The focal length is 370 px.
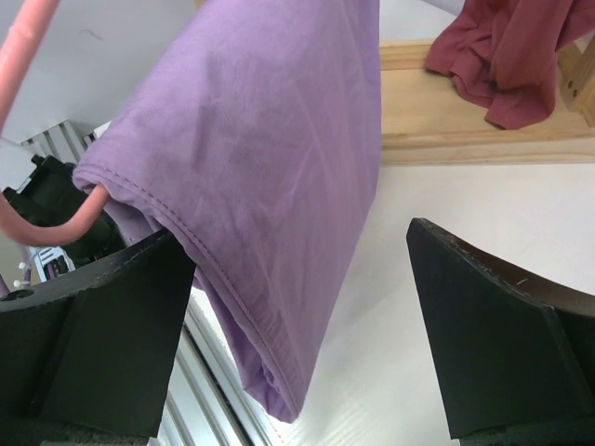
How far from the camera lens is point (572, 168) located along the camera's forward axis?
1.636 feet

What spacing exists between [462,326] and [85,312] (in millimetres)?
95

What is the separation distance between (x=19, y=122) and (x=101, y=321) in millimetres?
754

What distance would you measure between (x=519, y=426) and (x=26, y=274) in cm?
58.6

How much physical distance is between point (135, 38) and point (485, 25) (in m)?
0.605

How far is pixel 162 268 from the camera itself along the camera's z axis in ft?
0.363

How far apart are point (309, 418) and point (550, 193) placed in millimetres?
419

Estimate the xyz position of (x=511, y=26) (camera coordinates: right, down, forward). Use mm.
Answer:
(263, -249, 451)

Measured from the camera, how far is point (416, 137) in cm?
49.4

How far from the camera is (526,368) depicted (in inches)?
2.90

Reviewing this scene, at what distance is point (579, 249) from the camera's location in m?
0.431

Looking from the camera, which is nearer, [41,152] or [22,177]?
[22,177]

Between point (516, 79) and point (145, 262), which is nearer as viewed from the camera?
point (145, 262)

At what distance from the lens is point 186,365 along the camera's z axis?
40.2 cm

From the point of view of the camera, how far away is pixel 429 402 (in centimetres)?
35.9

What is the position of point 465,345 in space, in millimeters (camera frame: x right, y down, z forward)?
(45, 33, 100)

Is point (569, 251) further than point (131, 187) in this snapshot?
Yes

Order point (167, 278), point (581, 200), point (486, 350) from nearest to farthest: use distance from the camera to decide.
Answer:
point (486, 350)
point (167, 278)
point (581, 200)

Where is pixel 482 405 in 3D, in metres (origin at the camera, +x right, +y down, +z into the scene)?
(0.046, 0.046, 0.092)

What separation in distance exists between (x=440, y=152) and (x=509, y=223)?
0.427ft

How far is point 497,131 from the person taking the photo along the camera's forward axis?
0.484 metres

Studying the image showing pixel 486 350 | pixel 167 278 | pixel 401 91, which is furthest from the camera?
pixel 401 91

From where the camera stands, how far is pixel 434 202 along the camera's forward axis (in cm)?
49.3
